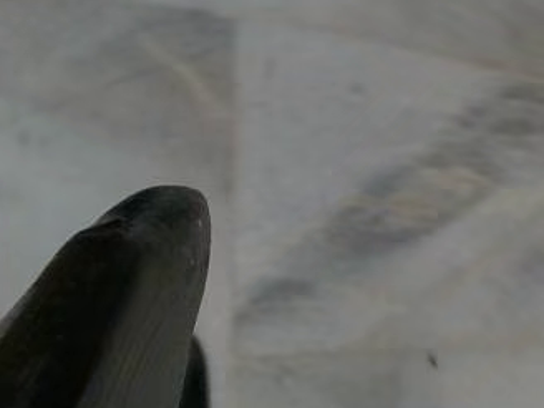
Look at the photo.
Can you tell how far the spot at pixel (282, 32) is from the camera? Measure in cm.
74.2 centimetres.
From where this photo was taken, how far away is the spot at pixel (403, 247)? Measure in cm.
I'd say 67.4 centimetres.
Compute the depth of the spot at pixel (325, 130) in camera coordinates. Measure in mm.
706 millimetres.
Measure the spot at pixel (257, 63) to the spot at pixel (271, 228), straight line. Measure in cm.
I get 18.4 centimetres.
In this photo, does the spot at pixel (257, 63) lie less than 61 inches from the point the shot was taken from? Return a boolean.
true
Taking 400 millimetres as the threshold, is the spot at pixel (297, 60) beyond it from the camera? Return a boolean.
true
